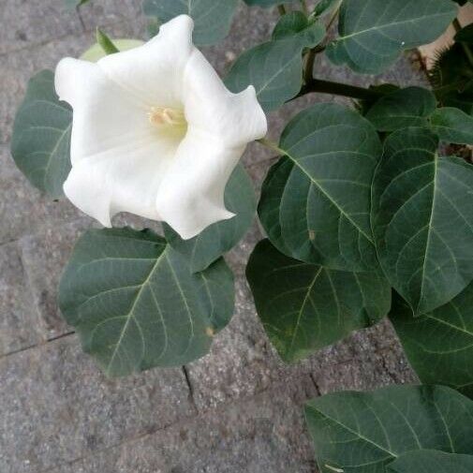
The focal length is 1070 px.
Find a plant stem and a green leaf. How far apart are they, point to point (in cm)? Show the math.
Plant stem: pixel (339, 90), depth ~ 70.7 cm
Green leaf: pixel (141, 301), depth ~ 70.1 cm
Gap in the image plane ~ 19.0 cm
Depth gap = 70.7 - 70.1 = 0.6 cm
Total distance = sqrt(gap in the image plane**2 + depth gap**2) = sqrt(19.0**2 + 0.6**2) = 19.0 cm
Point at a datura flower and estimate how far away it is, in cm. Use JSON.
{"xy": [155, 131], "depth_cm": 60.9}
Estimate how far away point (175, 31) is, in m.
0.573
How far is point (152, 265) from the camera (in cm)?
70.5
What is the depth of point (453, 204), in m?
0.626
